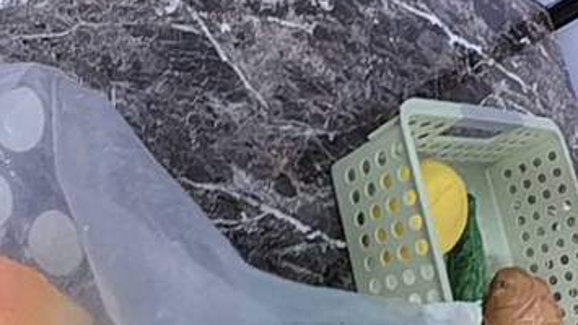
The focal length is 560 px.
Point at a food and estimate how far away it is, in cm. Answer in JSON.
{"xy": [448, 195], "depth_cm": 36.3}
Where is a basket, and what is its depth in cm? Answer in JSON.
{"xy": [510, 156], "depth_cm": 49.2}
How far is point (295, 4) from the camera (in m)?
0.428
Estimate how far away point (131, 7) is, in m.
0.327
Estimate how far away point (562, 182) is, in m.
0.456
